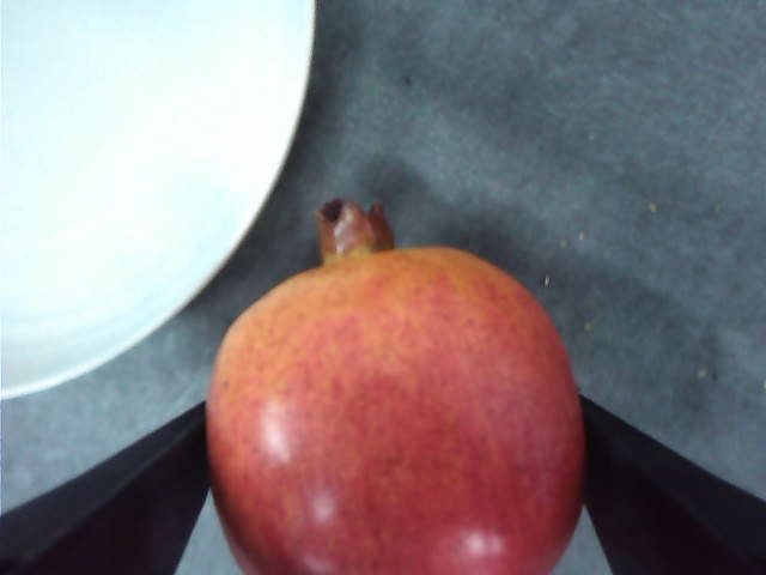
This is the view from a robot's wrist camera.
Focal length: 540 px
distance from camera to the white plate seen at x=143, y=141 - 154mm
